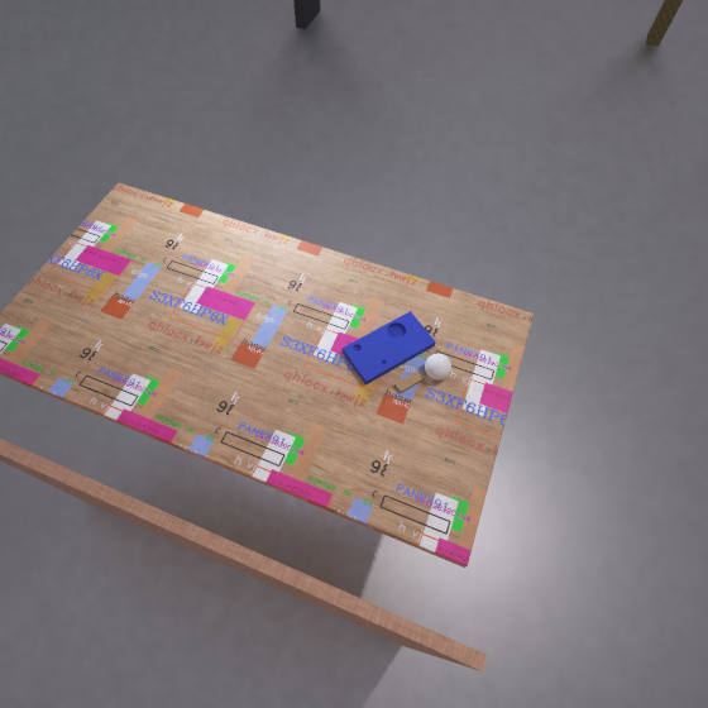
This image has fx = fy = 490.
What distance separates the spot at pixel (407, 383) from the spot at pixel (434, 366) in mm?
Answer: roughly 70 millimeters
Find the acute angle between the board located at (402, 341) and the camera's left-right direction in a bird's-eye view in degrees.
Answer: roughly 32°
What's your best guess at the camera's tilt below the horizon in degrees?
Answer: roughly 61°
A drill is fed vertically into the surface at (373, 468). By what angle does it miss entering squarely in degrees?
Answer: roughly 0°
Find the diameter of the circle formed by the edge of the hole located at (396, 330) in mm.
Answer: roughly 42 millimeters
